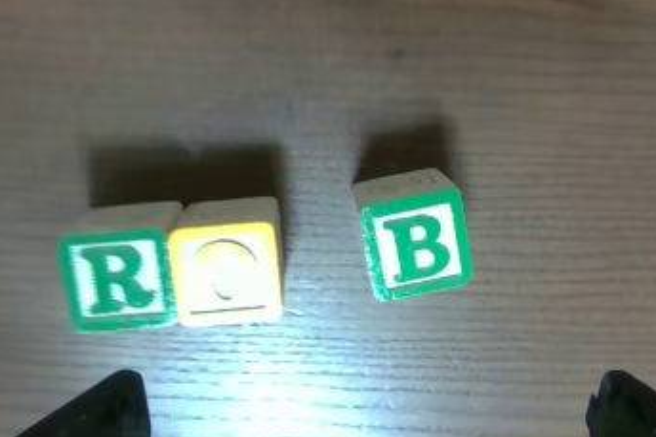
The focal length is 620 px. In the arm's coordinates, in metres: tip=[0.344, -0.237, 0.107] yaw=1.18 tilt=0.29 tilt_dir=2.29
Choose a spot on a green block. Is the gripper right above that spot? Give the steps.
Green block: at (409, 205)
Going straight down, the gripper lands at: (316, 222)
Gap right in the image ≈ 0.024 m
Gap up in the image ≈ 0.012 m
Image right, in the arm's axes = (cos(yaw), sin(yaw)) = (cos(1.18), sin(1.18)) = (0.381, 0.925)
Image up, in the arm's axes = (-sin(yaw), cos(yaw)) = (-0.925, 0.381)
Move = gap right · image right + gap up · image up = 0.024 · (0.381, 0.925) + 0.012 · (-0.925, 0.381) = (-0.002, 0.027) m
Goal = tip + move = (0.344, -0.237) + (-0.002, 0.027) = (0.342, -0.210) m
Length of the move = √((-0.002)² + 0.027²) = 0.027 m
Lined up (within 0.02 m)? 0.027 ≥ 0.02, so no
